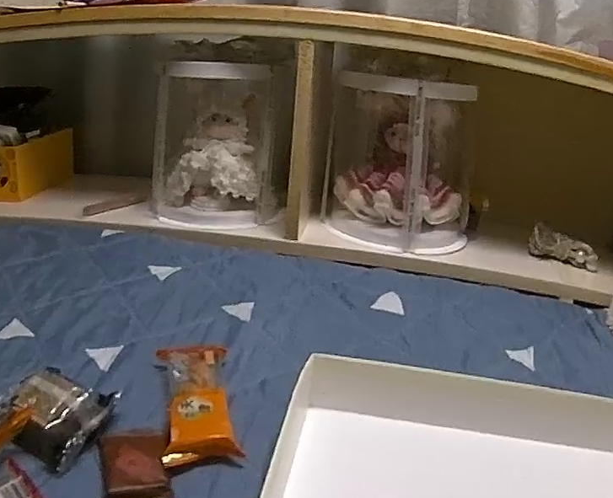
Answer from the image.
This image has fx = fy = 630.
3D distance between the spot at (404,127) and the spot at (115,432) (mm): 555
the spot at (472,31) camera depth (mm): 669
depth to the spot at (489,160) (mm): 965
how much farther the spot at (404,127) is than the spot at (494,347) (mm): 211
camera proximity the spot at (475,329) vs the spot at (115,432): spot at (115,432)
